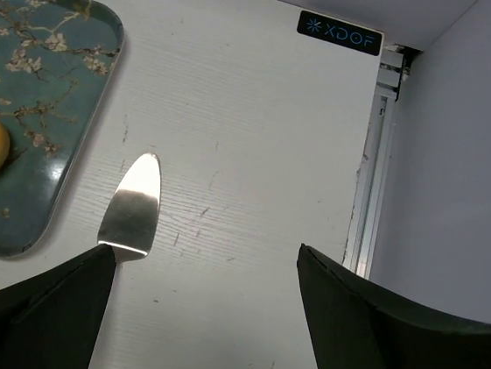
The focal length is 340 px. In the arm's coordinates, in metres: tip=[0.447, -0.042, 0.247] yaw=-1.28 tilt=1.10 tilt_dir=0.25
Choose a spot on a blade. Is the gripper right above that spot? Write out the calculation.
Blade: pixel (129, 223)
Going straight down, the gripper lands at: (195, 274)
Offset right in the image ≈ -0.074 m
Offset up in the image ≈ 0.055 m
Image right, in the arm's axes = (cos(yaw), sin(yaw)) = (cos(-1.28), sin(-1.28)) = (0.287, -0.958)
Image up, in the arm's axes = (-sin(yaw), cos(yaw)) = (0.958, 0.287)
Move = offset right · image right + offset up · image up = -0.074 · (0.287, -0.958) + 0.055 · (0.958, 0.287) = (0.031, 0.087) m
Target = tip + move = (0.447, -0.042) + (0.031, 0.087) = (0.478, 0.045) m
Distance to move = √(0.031² + 0.087²) = 0.092 m
Lined up (within 0.02 m)? 0.092 ≥ 0.02, so no
